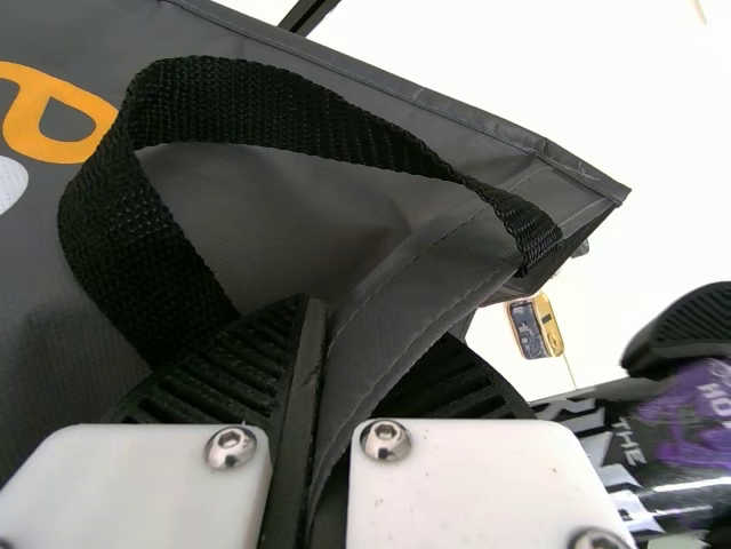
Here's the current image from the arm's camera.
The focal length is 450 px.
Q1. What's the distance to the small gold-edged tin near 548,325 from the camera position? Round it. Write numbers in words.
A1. seventy-five centimetres

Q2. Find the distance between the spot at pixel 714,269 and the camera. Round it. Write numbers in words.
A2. sixty-six centimetres

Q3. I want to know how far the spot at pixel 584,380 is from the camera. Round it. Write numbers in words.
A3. eighty-three centimetres

